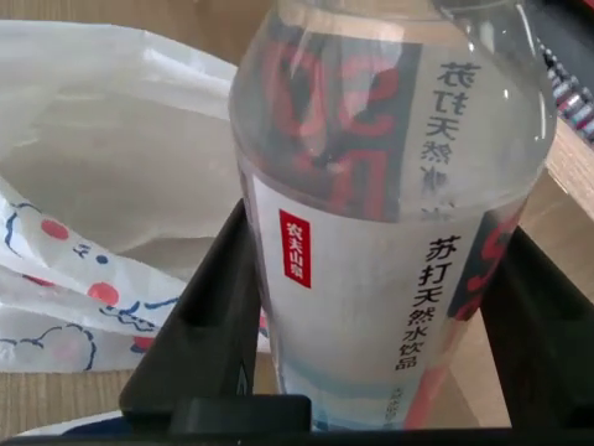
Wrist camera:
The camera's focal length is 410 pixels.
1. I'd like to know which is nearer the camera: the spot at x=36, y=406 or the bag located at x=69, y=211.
the spot at x=36, y=406
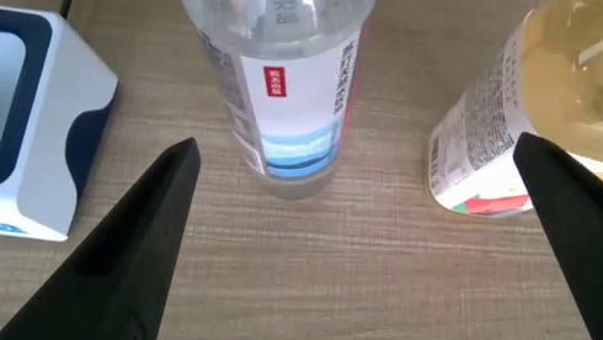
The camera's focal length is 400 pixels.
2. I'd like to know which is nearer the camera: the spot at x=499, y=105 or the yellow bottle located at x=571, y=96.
the yellow bottle located at x=571, y=96
